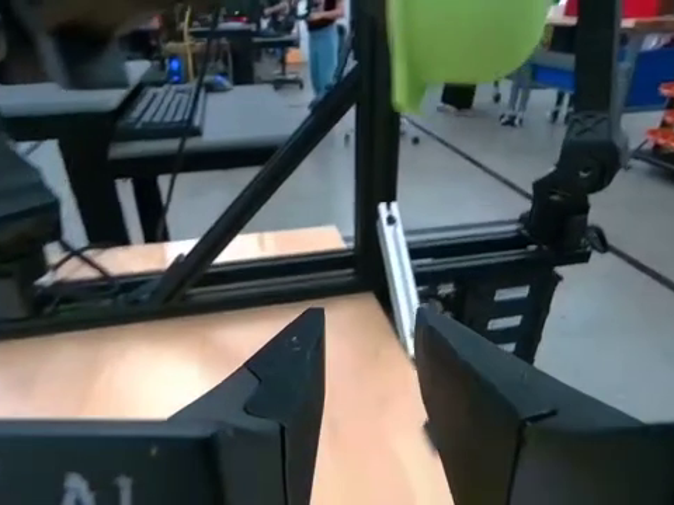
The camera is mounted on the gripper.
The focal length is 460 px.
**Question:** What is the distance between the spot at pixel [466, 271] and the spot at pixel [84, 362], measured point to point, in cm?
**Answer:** I get 41.5 cm.

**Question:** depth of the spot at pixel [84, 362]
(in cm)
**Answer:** 41.4 cm or so.

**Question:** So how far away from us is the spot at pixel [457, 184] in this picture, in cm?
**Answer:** Maybe 319.5 cm.

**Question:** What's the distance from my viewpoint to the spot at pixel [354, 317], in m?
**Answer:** Around 0.479 m.

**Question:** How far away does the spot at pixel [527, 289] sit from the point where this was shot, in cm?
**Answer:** Around 56.6 cm.

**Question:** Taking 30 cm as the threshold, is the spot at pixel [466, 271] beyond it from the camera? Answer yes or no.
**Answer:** Yes.

